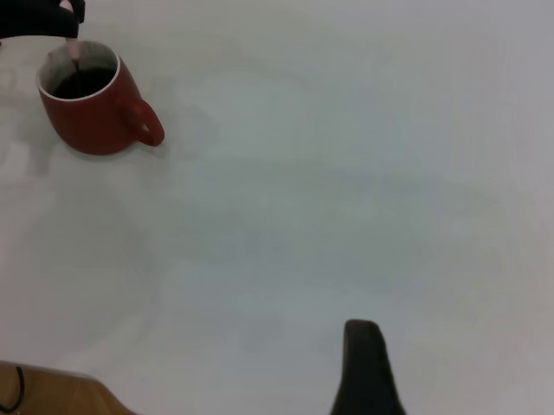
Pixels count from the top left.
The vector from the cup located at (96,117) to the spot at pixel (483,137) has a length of 416 mm.
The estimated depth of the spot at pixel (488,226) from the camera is 538 mm.
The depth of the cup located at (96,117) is 527 mm.
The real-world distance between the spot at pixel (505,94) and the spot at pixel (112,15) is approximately 498 mm.
